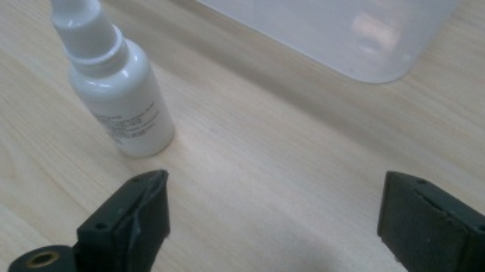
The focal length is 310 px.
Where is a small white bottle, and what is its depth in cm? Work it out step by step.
Location: (113, 80)
Opposite edges: (79, 97), (140, 48)
Apparent size = sqrt((140 - 79)**2 + (97 - 48)**2) = 78 px
Physical size ~ 2.9 cm
Distance = focal length * physical size / apparent size = 310 * 2.9 / 78 = 11.5 cm
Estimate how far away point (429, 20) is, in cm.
19.2
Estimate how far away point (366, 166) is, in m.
0.150
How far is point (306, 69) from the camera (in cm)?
17.6
